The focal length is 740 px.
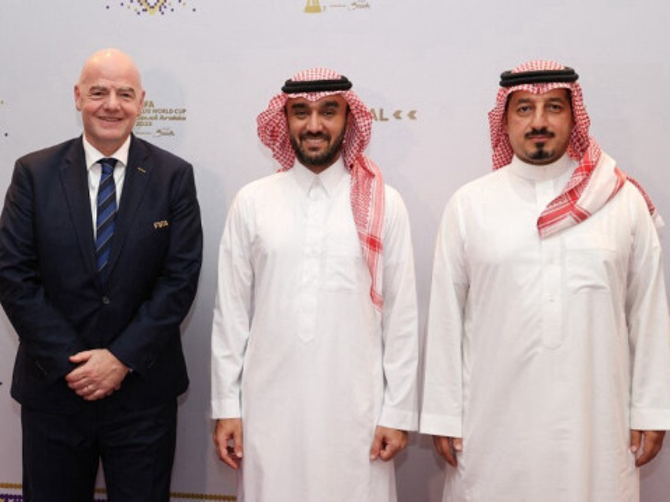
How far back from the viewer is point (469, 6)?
9.38 feet

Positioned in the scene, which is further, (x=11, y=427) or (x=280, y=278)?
(x=11, y=427)

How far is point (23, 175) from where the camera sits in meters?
2.36

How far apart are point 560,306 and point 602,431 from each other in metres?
0.38

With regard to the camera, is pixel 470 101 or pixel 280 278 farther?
pixel 470 101

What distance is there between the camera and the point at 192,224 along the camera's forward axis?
243cm

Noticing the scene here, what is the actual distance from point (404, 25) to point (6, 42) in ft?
5.34

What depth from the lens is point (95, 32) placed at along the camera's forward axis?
297 centimetres

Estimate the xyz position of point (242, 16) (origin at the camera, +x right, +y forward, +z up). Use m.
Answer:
(-0.37, 2.92, 0.93)

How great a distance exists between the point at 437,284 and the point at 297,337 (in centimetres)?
46

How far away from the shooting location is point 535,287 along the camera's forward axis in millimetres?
2188

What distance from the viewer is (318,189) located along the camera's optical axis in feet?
7.75

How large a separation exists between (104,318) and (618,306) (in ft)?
5.17

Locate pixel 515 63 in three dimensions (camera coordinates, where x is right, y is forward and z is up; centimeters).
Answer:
(69, 284, 72)

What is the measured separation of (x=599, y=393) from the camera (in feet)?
7.18

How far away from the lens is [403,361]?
2.25 m

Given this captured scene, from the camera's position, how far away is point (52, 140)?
301cm

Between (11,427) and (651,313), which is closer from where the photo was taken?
(651,313)

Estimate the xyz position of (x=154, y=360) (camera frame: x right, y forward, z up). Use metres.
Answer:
(-0.58, 2.36, -0.35)

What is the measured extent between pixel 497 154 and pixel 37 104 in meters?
1.86

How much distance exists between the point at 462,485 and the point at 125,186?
4.65ft
